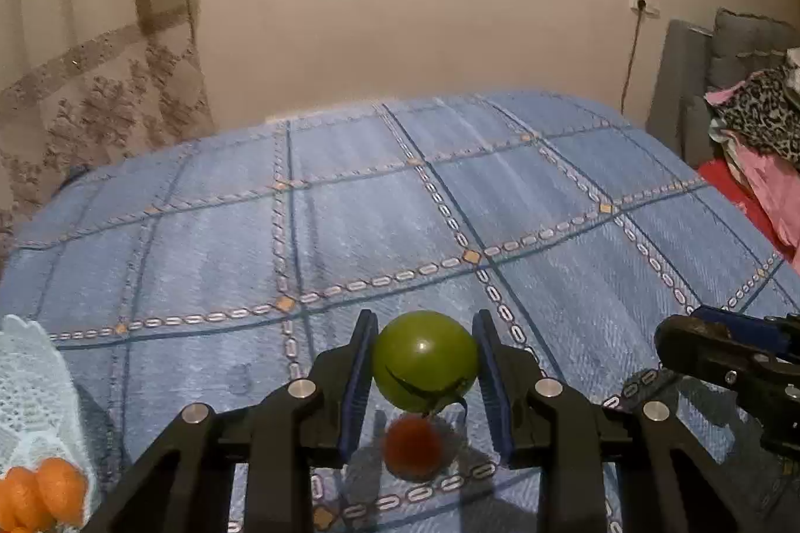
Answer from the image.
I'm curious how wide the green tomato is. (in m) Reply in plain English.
0.033 metres wide.
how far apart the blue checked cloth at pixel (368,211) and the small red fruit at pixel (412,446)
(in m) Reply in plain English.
Somewhere around 0.186 metres.
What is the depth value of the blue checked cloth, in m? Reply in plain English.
The depth is 0.280 metres.
